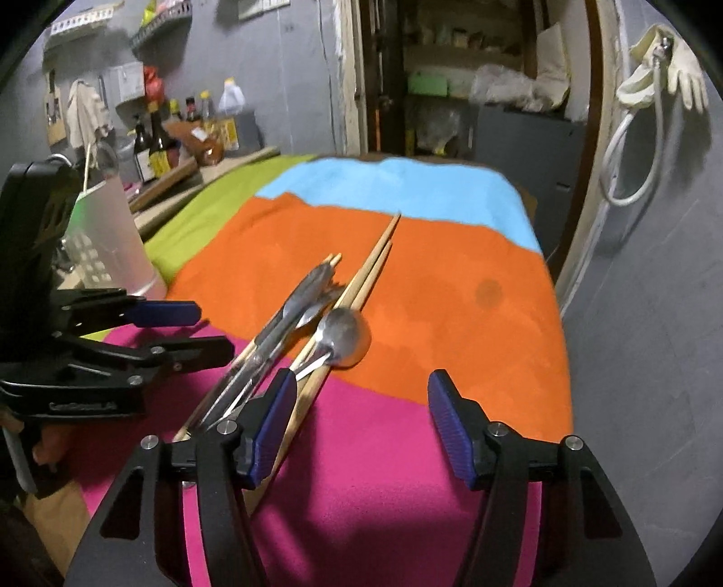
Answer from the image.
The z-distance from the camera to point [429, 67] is 51.4 inches.
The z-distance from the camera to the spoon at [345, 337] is 6.3 inches.
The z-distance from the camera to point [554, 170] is 31.5 inches.
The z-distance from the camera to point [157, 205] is 17.7 inches.
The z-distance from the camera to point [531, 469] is 2.2 inches.
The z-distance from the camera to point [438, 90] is 50.9 inches.
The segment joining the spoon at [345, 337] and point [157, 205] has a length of 21.9 inches.
